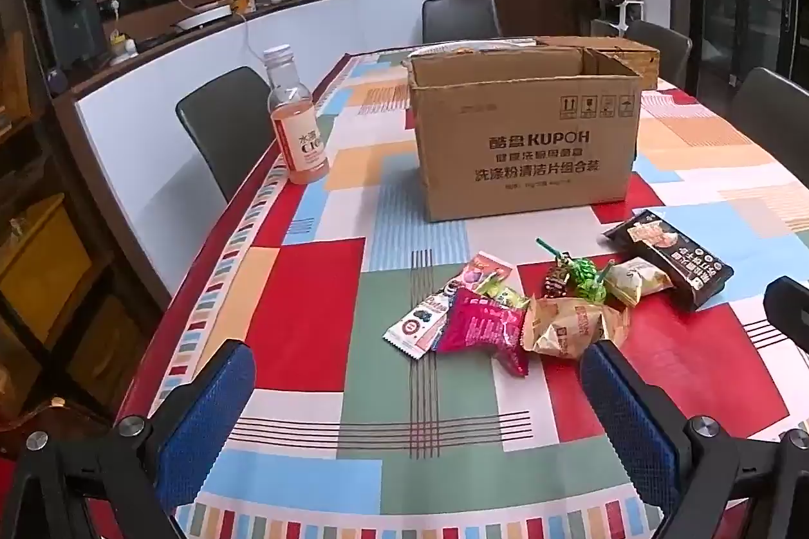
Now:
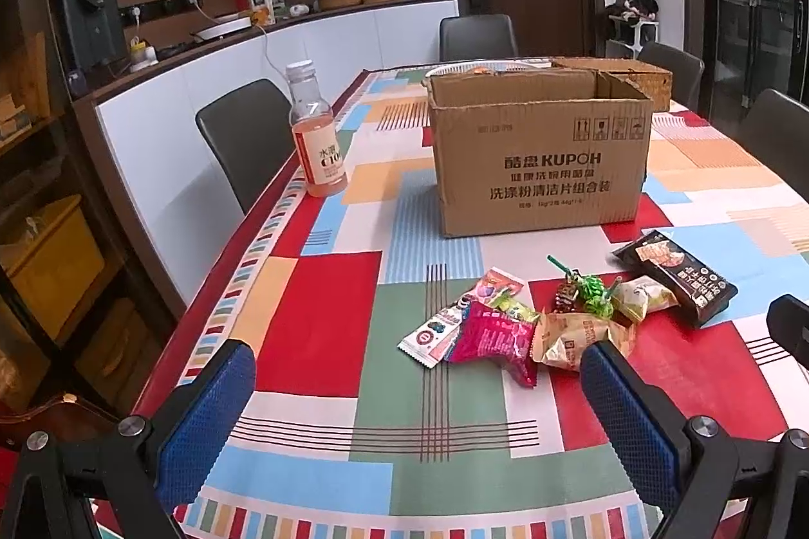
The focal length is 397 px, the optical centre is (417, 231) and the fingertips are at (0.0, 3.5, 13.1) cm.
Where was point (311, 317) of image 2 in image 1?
[294, 308]
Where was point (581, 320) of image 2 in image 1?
[573, 306]
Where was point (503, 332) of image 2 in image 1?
[492, 319]
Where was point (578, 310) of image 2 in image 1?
[569, 294]
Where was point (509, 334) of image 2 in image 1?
[498, 322]
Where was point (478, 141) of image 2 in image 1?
[461, 121]
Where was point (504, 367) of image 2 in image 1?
[494, 356]
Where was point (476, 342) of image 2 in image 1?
[464, 331]
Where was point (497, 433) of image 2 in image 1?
[488, 425]
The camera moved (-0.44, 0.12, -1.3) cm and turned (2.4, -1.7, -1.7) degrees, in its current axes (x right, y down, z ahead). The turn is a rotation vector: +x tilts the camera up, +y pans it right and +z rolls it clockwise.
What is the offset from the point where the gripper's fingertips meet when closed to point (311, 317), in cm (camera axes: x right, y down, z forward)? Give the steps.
Same point in image 1: (294, 308)
Lens distortion: small
With the camera's turn undone = (294, 308) rotated by (-2.4, 1.7, 1.7) degrees = (303, 321)
Disparity in x = 303 - 311 = -8 px, too small to triangulate
Depth by eye: about 35.9 cm
Right of the camera: about -10.0 cm
Down from the camera: about 8.1 cm
Offset = (right, down, depth) - fingertips = (-10.0, 8.1, 35.9) - (0.0, 3.5, 13.1) = (-10.0, 4.6, 22.8) cm
Would closing now pinch that exact spot? no
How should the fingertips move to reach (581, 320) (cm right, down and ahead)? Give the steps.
Same point in image 1: (573, 306)
Lens distortion: small
With the camera's turn undone = (573, 306) rotated by (-2.4, 1.7, 1.7) degrees = (586, 329)
Disparity in y = 329 - 320 = 9 px, too small to triangulate
Depth by eye: about 27.2 cm
Right of the camera: about 12.2 cm
Down from the camera: about 6.6 cm
Offset = (right, down, depth) - fingertips = (12.2, 6.6, 27.2) - (0.0, 3.5, 13.1) = (12.2, 3.1, 14.1) cm
Would closing now pinch that exact spot? no
